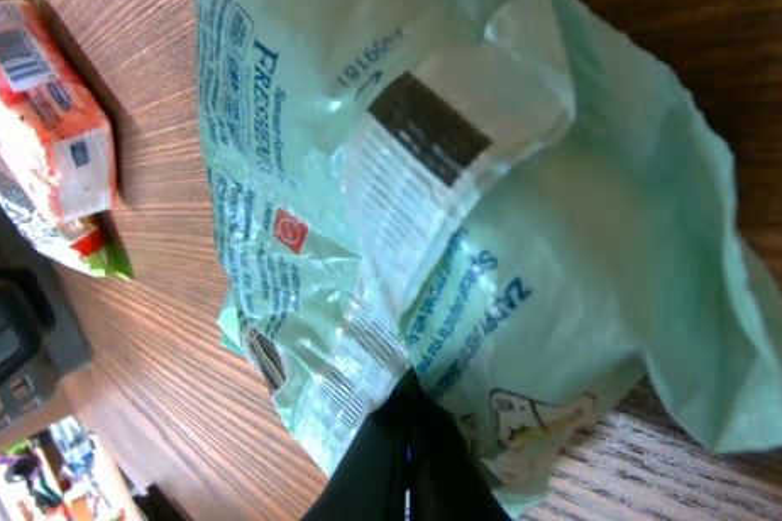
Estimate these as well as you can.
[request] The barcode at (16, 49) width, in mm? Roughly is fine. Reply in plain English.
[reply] 15 mm or so.
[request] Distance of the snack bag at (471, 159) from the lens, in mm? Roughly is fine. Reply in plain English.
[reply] Depth: 51 mm.
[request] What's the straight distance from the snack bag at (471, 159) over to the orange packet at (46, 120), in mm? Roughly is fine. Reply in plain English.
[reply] Around 193 mm, point to point.
